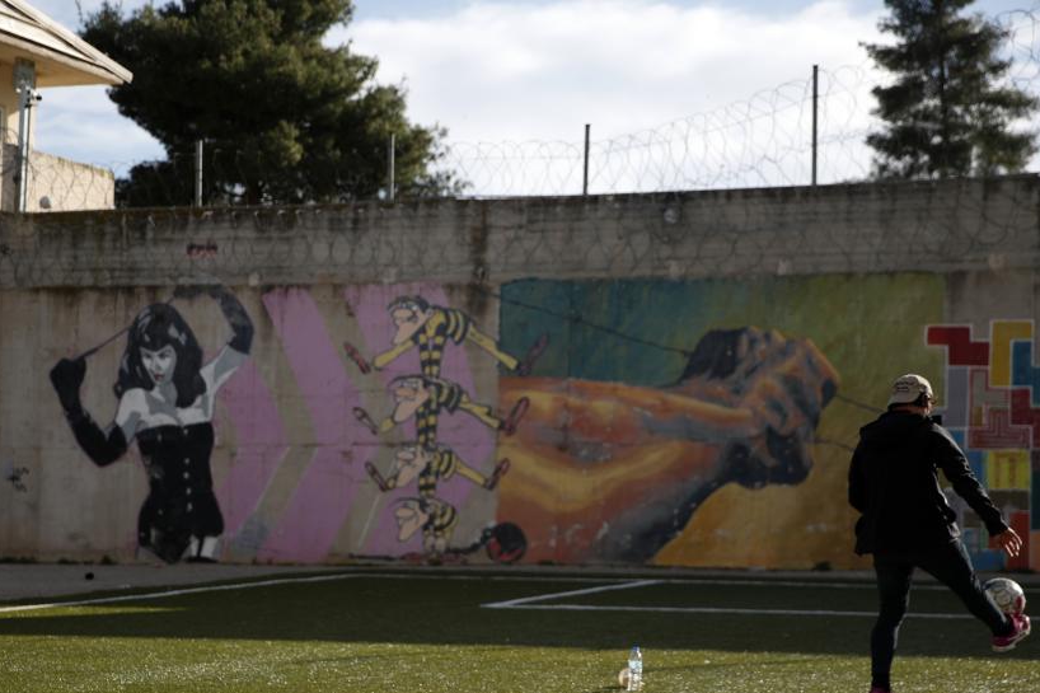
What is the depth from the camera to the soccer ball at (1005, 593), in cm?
832.0
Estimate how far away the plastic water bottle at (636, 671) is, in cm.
879.7
